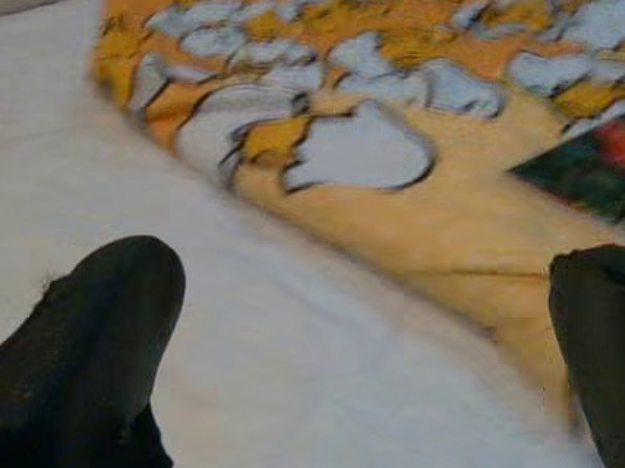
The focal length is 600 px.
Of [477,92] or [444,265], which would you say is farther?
[477,92]

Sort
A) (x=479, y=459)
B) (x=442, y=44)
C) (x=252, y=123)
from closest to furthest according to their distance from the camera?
(x=479, y=459)
(x=252, y=123)
(x=442, y=44)

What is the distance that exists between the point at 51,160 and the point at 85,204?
0.099 meters

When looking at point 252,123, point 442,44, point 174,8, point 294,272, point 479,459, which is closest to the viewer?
point 479,459

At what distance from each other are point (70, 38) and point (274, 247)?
1.921 feet

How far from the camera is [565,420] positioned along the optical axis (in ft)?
1.029

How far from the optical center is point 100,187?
53.3cm

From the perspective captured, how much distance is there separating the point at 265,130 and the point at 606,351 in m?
0.442

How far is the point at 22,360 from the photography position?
6.5cm

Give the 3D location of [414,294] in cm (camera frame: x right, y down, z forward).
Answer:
(6.7, 4.0, 39.2)

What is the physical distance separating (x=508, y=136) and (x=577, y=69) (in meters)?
0.178

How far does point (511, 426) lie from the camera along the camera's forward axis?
12.47 inches

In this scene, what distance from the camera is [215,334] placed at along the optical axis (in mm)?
385

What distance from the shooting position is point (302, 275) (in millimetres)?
418

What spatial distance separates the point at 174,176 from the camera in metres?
0.537

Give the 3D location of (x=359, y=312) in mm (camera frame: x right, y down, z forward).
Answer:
(30, 51, 386)

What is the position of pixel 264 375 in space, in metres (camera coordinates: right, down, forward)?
(-0.029, 0.084, 0.356)

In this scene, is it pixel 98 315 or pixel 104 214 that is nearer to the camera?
pixel 98 315

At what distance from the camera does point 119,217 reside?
49.5cm

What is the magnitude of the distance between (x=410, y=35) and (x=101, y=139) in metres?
0.386

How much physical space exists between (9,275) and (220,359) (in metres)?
0.193

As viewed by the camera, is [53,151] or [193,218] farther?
[53,151]

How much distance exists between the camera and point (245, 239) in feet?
1.502
